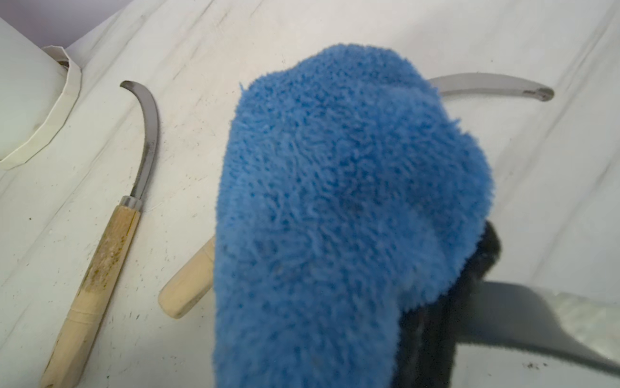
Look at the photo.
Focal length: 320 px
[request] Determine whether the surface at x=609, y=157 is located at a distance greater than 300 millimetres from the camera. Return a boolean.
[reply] False
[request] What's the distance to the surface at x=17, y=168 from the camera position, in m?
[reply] 0.364 metres
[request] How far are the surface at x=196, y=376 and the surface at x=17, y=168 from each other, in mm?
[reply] 341 millimetres
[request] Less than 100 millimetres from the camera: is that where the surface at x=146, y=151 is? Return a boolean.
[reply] False
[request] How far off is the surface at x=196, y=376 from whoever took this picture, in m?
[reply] 0.217 metres
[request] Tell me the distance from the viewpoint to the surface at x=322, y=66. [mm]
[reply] 82 millimetres
